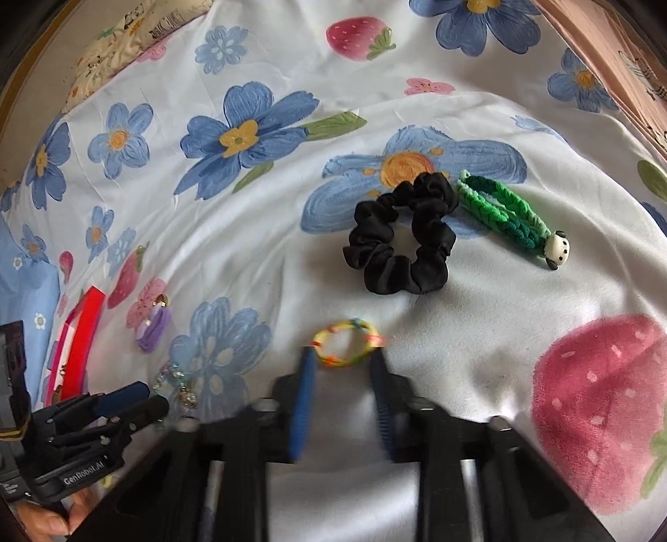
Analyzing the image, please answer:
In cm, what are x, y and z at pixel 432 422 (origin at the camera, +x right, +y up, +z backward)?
(3.0, -4.5, -6.7)

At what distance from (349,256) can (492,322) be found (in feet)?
0.27

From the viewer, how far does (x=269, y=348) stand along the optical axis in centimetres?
15.1

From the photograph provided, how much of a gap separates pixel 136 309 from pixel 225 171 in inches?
9.27

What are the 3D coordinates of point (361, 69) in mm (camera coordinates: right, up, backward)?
(46, 351, -362)

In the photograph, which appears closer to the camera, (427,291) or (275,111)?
(427,291)

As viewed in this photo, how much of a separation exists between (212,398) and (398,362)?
12.1 cm

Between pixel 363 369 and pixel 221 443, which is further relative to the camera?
pixel 363 369

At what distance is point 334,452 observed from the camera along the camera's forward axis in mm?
99

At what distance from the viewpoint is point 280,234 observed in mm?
209

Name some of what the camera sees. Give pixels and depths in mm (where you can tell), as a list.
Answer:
- small yellow elastic band (347,342)
- black scrunchie (399,241): 146 mm
- patterned pillow (132,38)
- panda charm (507,211): 134 mm

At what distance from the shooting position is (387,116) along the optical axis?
11.37 inches

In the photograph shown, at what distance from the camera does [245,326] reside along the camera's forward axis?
169 mm

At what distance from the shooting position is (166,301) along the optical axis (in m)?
0.23

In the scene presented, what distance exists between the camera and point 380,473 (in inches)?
3.29

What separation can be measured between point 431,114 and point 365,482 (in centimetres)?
34.6

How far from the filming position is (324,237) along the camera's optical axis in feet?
0.60

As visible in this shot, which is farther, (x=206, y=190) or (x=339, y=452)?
(x=206, y=190)
